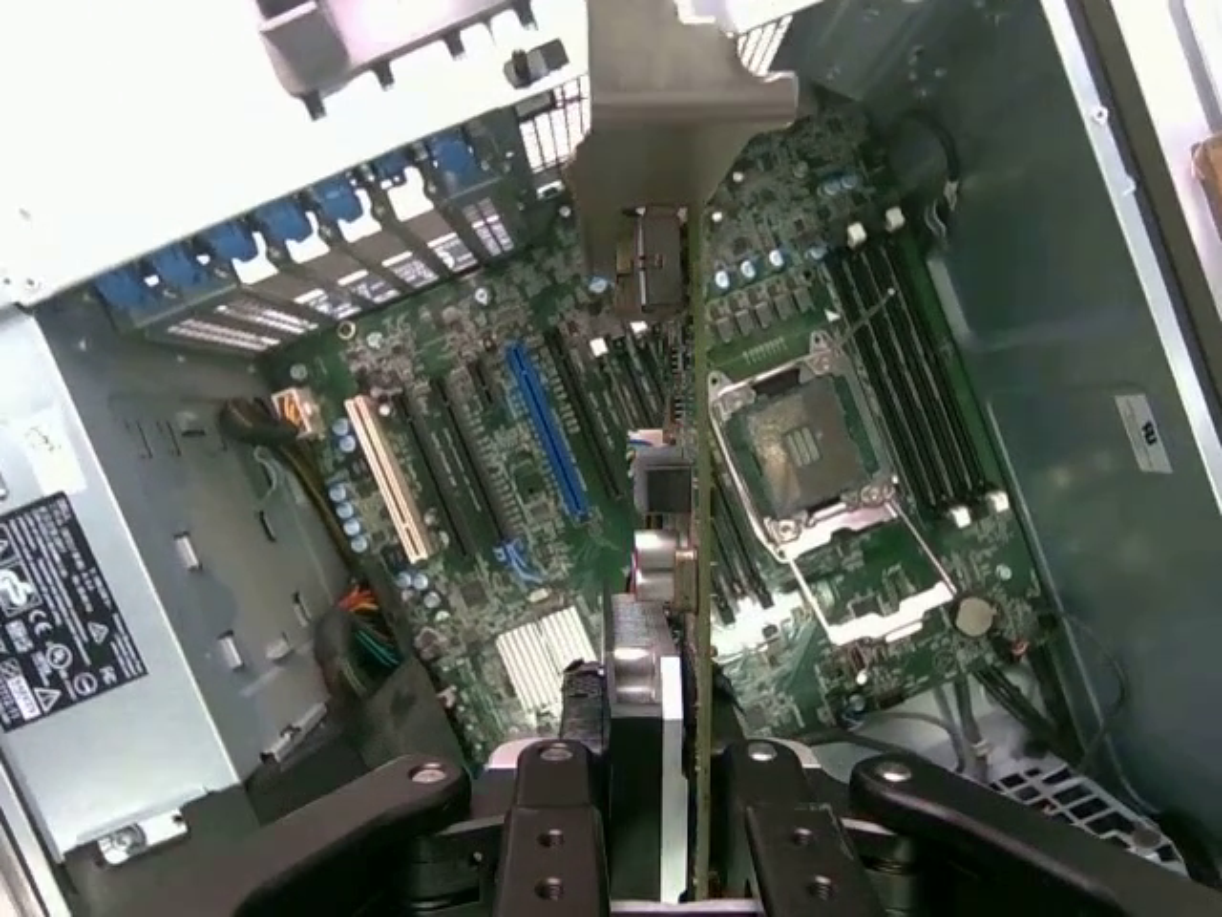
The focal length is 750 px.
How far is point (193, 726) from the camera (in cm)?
23.7
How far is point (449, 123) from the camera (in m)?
0.223
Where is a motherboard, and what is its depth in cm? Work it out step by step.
Pixel: (472, 415)
Opposite edges: (381, 575), (959, 366)
Apparent size = √((959 - 381)² + (575 - 366)²) = 615 px
True size ≈ 30.9 cm
Distance from the camera = focal length × true size / apparent size = 750 × 30.9 / 615 = 37.7 cm
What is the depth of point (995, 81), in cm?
26.4
